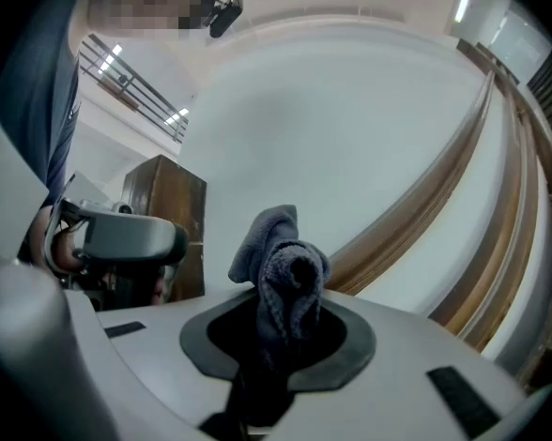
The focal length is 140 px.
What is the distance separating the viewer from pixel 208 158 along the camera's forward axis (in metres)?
0.351

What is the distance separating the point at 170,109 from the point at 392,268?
3666 mm

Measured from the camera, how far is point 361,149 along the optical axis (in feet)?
0.838

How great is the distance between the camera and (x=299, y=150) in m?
0.288

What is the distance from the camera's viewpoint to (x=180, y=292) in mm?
230

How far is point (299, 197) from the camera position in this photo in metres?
0.269

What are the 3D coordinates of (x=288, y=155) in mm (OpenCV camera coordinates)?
(27, -143, 292)

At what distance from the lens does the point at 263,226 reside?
0.324 ft

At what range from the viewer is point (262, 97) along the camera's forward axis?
352 millimetres

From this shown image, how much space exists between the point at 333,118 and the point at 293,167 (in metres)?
0.171

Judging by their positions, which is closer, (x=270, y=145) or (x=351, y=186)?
(x=351, y=186)

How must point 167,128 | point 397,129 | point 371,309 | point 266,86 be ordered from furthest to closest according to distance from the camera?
point 167,128, point 266,86, point 397,129, point 371,309

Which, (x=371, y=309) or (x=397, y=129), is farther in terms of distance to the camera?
(x=397, y=129)

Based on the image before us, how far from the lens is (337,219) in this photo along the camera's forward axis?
24.6 cm

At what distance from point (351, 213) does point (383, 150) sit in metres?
0.170

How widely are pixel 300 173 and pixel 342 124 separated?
0.168 m

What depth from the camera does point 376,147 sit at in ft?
0.813

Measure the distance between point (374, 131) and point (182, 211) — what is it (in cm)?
45.6

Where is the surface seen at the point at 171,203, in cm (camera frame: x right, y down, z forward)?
(-19.7, -3.2, 23.5)

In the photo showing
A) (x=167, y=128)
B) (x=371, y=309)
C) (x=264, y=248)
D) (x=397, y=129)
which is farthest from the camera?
(x=167, y=128)

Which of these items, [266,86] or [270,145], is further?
[266,86]

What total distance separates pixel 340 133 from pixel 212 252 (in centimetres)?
39.2

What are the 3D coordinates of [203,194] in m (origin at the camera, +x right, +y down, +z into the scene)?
(-0.174, -0.061, 0.318)
